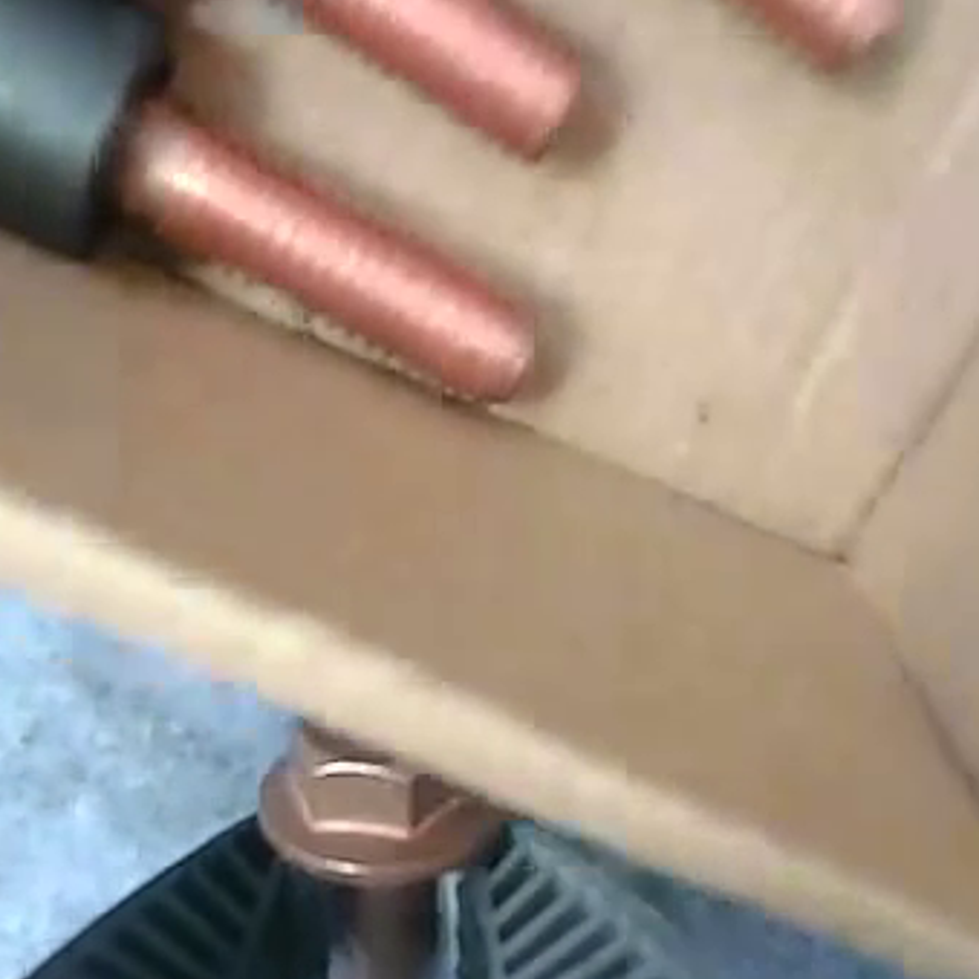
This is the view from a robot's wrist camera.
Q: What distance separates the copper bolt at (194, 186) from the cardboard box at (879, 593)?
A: I'd say 60 mm.
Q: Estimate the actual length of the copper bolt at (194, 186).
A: Approximately 32 mm.
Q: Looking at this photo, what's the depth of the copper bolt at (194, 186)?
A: Its depth is about 92 mm.
